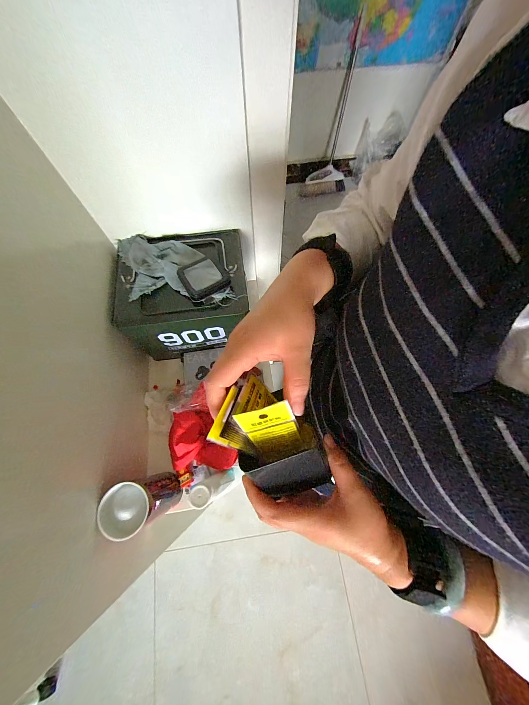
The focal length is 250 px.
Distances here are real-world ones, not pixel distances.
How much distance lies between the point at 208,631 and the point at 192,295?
4.562 feet

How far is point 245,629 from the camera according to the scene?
40.75 inches

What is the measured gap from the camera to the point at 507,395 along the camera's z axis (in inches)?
5.54

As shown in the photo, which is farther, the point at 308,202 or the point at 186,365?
the point at 308,202

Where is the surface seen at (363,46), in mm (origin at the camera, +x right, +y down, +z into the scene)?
(498, -1533, 1265)

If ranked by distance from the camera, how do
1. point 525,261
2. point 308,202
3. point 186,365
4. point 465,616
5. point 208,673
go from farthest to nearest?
1. point 308,202
2. point 208,673
3. point 186,365
4. point 465,616
5. point 525,261

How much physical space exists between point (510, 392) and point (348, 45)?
1.965m

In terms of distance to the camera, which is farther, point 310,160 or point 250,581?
point 310,160

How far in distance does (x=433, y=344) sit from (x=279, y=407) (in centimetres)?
11.5

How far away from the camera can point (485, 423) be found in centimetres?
14.8

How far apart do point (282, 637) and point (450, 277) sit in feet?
4.959

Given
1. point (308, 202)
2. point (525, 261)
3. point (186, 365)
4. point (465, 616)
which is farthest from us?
point (308, 202)

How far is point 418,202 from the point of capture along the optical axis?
176mm

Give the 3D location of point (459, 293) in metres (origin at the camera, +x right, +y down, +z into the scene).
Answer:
(0.121, -0.037, 0.158)

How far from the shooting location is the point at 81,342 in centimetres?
50.7

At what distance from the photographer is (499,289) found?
14.4 cm

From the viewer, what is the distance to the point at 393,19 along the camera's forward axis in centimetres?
122.4

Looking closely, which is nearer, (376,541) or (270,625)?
(376,541)

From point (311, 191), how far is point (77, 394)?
6.024 feet

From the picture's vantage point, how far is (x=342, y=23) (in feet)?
3.853

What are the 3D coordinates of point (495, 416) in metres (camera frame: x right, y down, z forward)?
(0.133, 0.037, 0.145)

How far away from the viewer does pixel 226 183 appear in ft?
1.530

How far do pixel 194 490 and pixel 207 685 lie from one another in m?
1.296
